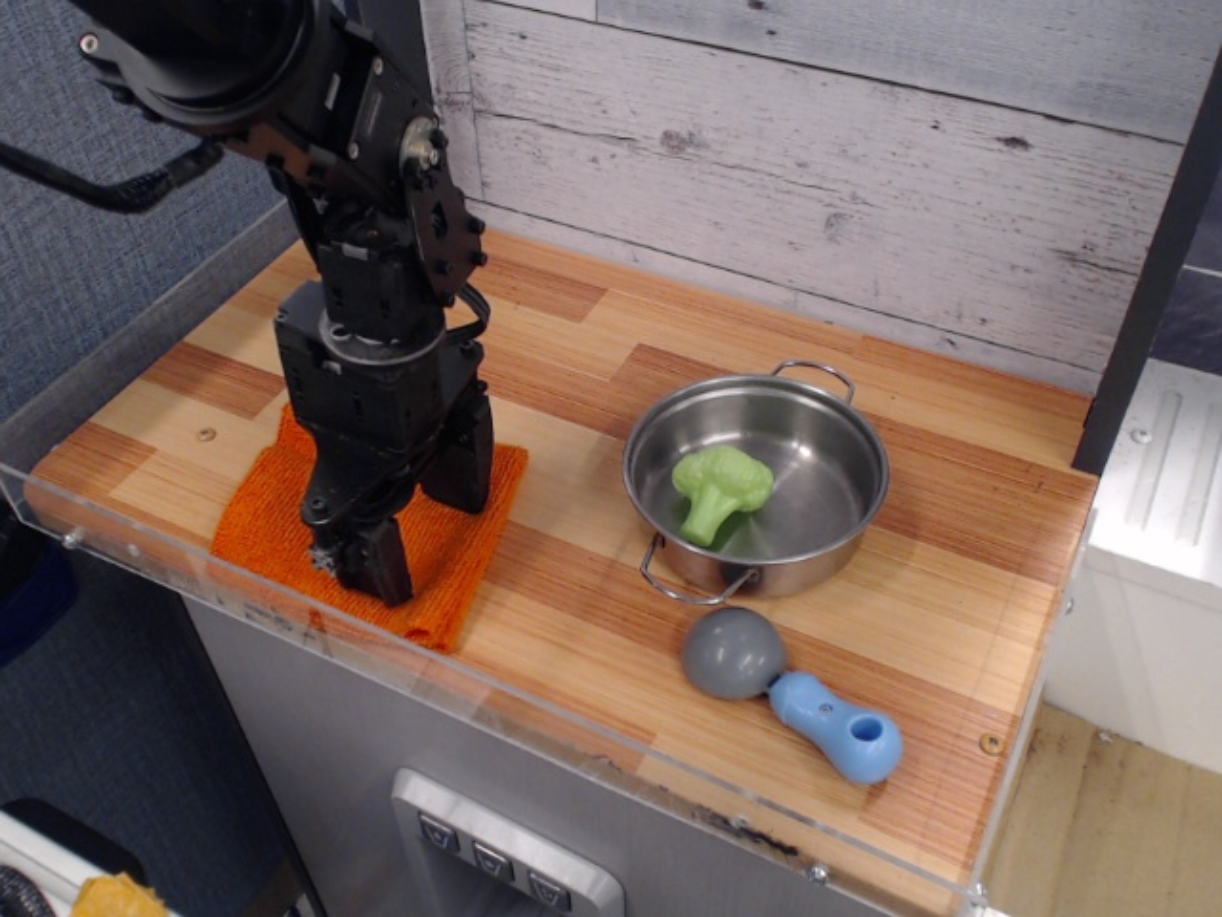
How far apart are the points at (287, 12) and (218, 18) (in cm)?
1.8
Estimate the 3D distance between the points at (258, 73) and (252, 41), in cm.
0.8
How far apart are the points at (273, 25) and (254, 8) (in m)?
0.005
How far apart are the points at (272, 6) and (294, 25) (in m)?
0.006
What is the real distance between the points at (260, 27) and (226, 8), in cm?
1.3
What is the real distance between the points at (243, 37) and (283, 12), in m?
0.011
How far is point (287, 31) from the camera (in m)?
0.242
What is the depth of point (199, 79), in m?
0.243
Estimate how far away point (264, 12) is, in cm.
24.2
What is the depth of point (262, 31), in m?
0.241
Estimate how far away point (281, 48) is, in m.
0.244
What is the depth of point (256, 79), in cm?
24.7
